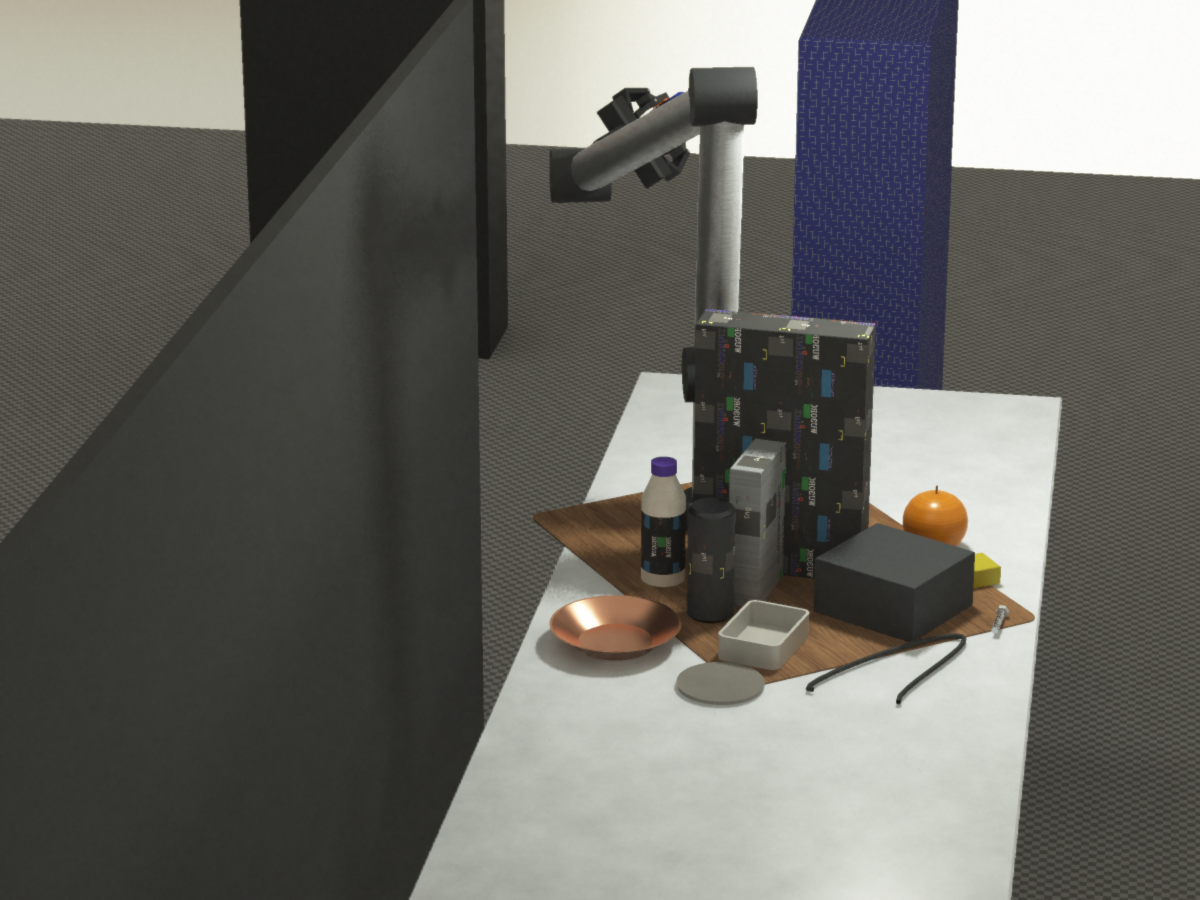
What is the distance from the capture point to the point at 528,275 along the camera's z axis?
7357mm

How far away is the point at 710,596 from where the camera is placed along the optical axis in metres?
3.597

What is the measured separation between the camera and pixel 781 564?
12.194 ft

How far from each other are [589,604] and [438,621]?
0.652m

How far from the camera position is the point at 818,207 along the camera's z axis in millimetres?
4617

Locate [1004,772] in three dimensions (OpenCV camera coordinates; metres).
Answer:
(0.413, 0.329, 3.294)

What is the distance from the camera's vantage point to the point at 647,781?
327.6 centimetres

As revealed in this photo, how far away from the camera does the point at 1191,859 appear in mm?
4896

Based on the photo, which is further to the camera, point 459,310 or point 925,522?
point 459,310

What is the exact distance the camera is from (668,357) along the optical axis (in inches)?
270.55

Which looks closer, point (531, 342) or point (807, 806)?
point (807, 806)

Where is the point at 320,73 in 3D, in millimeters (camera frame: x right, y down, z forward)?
(-578, -779, 6679)

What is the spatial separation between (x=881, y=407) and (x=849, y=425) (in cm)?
58.8

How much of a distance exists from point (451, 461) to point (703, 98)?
83.3 centimetres

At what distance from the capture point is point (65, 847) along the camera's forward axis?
274.4 cm

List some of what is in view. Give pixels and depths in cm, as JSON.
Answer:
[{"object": "plate", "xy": [615, 626], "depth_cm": 360.2}]

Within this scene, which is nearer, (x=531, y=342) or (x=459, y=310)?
(x=459, y=310)

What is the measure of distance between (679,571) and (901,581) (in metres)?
0.282
